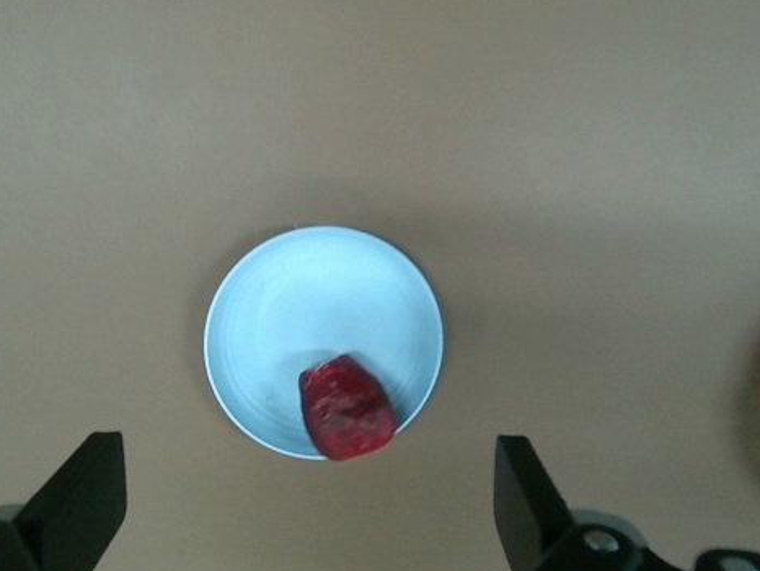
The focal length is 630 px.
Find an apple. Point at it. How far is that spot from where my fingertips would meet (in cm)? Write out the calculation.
Where the fingertips would meet: at (309, 472), depth ≈ 16.4 cm
Apple: at (344, 407), depth ≈ 49.2 cm
Ahead = object depth - fingertip depth = 49.2 - 16.4 = 32.8 cm
Right of the fingertips ≈ 0.7 cm
Down from the fingertips ≈ 7.3 cm
Total distance = √(ahead² + right² + down²) = √(32.8² + 0.7² + 7.3²) = 33.6 cm
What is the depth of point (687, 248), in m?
0.573
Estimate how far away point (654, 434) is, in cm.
58.9
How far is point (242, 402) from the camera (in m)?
0.535
